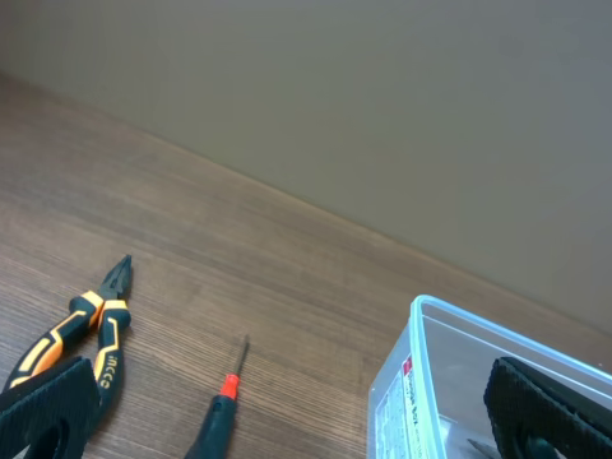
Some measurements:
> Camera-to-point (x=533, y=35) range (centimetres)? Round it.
Point (x=533, y=35) sits about 51cm away.
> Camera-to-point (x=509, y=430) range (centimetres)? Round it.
Point (x=509, y=430) sits about 9cm away.
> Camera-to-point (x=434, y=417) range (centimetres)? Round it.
Point (x=434, y=417) sits about 21cm away.
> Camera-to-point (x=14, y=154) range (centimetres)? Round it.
Point (x=14, y=154) sits about 44cm away.
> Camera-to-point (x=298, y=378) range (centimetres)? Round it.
Point (x=298, y=378) sits about 33cm away.
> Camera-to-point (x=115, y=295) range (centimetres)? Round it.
Point (x=115, y=295) sits about 31cm away.
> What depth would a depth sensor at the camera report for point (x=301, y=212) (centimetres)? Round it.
That's 60cm.
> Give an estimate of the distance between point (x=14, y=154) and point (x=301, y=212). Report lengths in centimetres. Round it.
They're about 35cm apart.
